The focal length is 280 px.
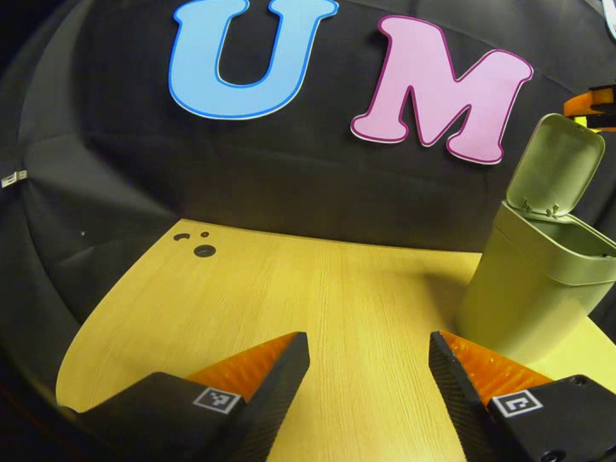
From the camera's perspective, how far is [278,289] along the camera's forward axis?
0.523 meters

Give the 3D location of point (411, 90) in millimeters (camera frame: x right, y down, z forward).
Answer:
(179, -294, 413)

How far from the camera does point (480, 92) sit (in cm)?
39.5

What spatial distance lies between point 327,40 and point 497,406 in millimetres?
551

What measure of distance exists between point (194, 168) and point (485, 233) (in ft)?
2.403

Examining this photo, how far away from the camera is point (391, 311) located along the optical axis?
0.480 meters

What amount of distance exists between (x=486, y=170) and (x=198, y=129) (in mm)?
629

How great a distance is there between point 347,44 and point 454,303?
24.41 inches

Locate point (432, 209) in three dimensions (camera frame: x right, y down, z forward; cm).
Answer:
(28.9, -5.6, 58.8)

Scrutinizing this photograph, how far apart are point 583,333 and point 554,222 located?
361mm

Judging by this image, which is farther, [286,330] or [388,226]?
[388,226]

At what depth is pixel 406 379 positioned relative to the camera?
1.106 ft

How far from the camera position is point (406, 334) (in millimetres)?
425

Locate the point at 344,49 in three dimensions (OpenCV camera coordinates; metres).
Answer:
(0.045, -0.363, 0.383)

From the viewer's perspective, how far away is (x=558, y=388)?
50 mm

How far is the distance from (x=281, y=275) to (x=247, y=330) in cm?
17.0

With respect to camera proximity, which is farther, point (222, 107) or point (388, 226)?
point (388, 226)

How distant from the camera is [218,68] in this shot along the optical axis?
40.0 centimetres

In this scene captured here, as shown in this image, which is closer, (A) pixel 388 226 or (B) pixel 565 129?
(B) pixel 565 129

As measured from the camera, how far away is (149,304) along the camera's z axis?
17.02 inches

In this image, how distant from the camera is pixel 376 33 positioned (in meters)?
0.354
